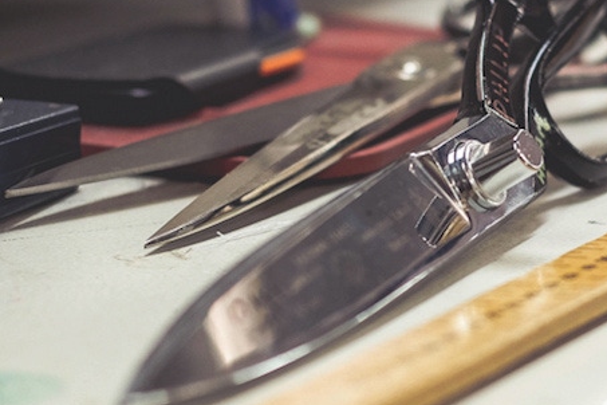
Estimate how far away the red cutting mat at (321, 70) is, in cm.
53.9
